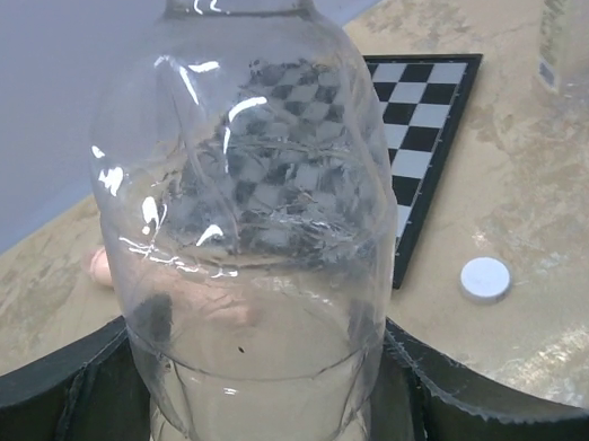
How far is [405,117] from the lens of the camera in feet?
1.63

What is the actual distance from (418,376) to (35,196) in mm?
704

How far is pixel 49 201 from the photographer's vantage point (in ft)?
2.17

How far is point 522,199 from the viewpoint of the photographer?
414 mm

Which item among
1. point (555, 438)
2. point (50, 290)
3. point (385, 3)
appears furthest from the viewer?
point (385, 3)

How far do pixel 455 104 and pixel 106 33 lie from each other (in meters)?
0.45

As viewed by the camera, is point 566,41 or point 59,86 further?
point 59,86

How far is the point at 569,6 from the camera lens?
1.201 ft

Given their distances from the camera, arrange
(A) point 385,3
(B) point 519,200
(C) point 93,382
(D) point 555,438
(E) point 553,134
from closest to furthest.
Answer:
(D) point 555,438 < (C) point 93,382 < (B) point 519,200 < (E) point 553,134 < (A) point 385,3

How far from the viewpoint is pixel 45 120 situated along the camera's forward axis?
0.60 m

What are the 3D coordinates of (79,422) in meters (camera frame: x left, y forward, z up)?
(0.040, 0.080, -0.038)

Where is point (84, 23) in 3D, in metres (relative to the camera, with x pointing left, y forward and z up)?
(0.267, 0.555, 0.250)

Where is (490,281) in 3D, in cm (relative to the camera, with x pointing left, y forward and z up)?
(-16.3, 36.7, -5.1)

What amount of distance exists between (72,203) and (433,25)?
581 mm

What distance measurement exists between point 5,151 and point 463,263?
0.60 m

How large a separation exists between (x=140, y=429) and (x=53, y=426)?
0.05 m

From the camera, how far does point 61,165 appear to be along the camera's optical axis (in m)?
0.64

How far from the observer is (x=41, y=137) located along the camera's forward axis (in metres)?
0.61

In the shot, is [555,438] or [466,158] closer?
[555,438]

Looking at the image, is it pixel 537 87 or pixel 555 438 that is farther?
pixel 537 87

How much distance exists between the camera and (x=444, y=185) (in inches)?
17.78

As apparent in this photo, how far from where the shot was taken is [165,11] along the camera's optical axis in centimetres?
55.9

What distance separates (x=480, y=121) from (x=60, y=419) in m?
0.50
